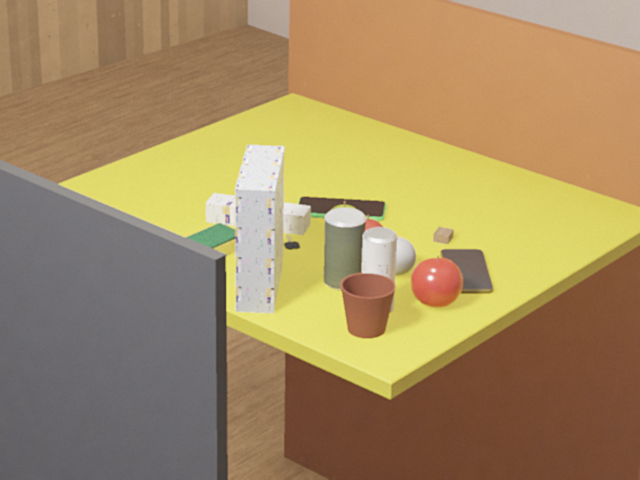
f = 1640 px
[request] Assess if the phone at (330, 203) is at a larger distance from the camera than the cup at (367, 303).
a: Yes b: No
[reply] a
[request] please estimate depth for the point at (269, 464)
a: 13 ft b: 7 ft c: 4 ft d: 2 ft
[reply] a
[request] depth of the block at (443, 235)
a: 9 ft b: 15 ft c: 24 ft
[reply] a
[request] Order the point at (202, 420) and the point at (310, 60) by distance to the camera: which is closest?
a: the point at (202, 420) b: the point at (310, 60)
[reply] a
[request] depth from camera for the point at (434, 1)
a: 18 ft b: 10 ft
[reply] b
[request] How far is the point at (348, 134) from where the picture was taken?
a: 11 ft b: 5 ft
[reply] a
